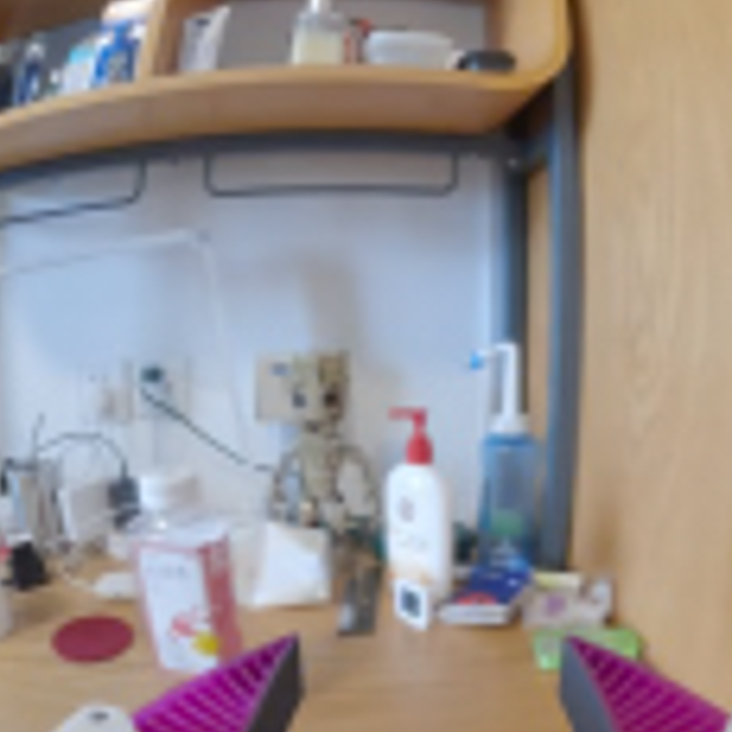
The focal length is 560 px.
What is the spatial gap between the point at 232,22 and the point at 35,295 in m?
0.47

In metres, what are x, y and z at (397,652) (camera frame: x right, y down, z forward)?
(0.023, 0.245, 0.434)

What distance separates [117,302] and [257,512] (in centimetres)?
34.8

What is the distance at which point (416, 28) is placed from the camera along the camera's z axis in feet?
2.25

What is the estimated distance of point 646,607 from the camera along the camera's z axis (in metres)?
0.39

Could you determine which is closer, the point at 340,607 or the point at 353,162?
the point at 340,607

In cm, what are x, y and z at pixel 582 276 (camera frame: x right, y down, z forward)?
(21.4, -9.4, 52.6)

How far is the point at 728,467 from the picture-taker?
0.970 feet

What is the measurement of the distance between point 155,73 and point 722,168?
48.4 cm

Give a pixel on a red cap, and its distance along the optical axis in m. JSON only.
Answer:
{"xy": [416, 442], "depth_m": 0.519}

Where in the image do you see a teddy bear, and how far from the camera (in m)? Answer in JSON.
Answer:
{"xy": [327, 461], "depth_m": 0.607}

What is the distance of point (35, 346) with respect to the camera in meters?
0.70

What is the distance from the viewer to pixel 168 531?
0.32m

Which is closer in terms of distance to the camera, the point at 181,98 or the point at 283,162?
the point at 181,98

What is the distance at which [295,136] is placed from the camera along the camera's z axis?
0.59 meters

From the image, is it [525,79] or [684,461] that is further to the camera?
[525,79]

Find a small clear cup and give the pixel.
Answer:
(550, 626)

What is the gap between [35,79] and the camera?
495 millimetres

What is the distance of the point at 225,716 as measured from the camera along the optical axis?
0.328 feet

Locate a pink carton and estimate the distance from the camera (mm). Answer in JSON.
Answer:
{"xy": [187, 582], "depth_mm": 308}

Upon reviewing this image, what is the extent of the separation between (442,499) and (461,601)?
0.10 m
